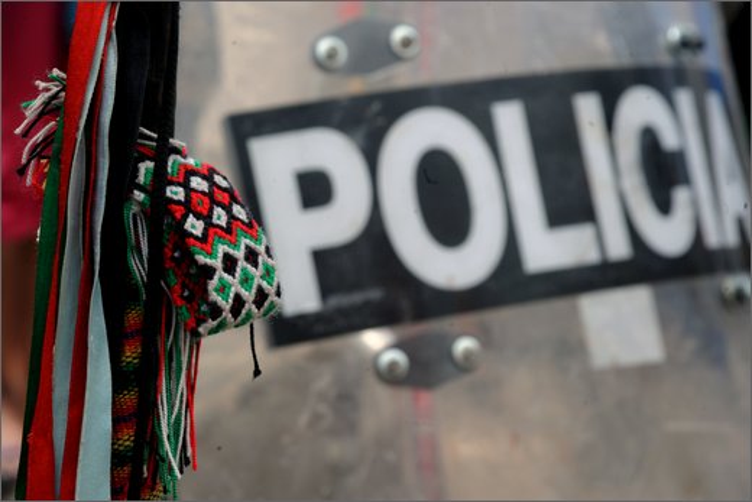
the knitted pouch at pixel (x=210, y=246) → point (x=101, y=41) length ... 11 centimetres
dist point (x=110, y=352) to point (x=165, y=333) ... 3 centimetres
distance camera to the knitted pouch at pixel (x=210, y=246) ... 76 centimetres
